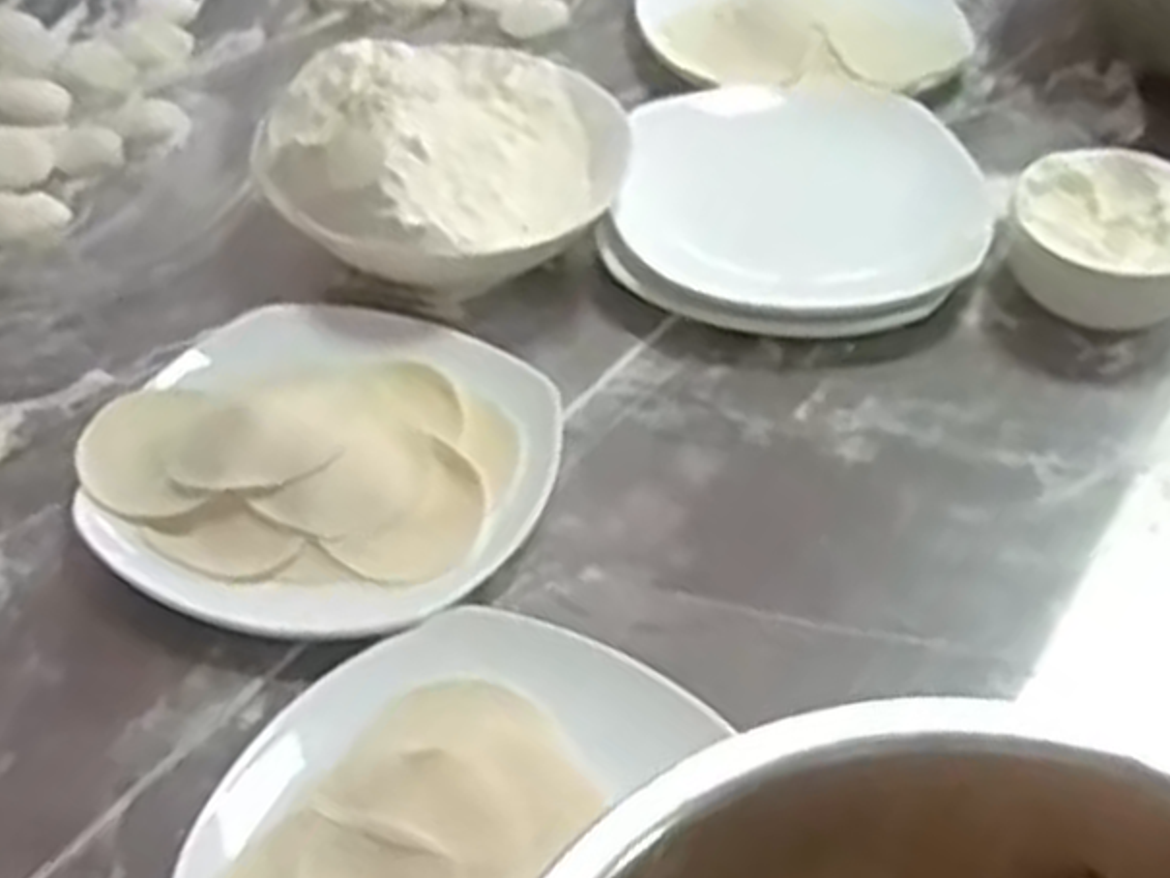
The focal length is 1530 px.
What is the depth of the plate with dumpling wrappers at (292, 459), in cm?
62.9
